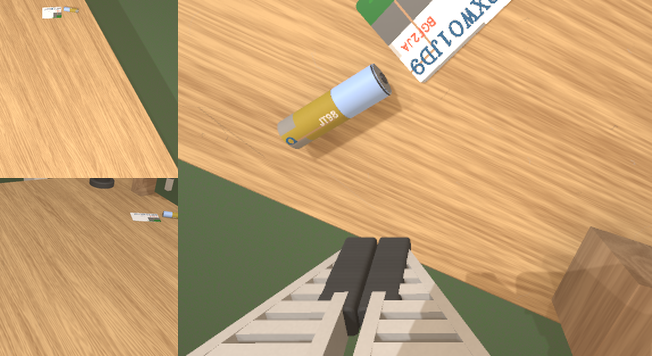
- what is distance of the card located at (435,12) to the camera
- The depth is 6 inches.
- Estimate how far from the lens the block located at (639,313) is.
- Maybe 5 inches.
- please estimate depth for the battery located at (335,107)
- 7 inches, roughly.
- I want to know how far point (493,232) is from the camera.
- It's roughly 8 inches from the lens.
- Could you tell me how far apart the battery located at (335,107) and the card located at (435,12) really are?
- Just about 3 inches.
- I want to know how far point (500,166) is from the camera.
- Approximately 7 inches.
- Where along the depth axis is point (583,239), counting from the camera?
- Roughly 7 inches from the viewpoint.
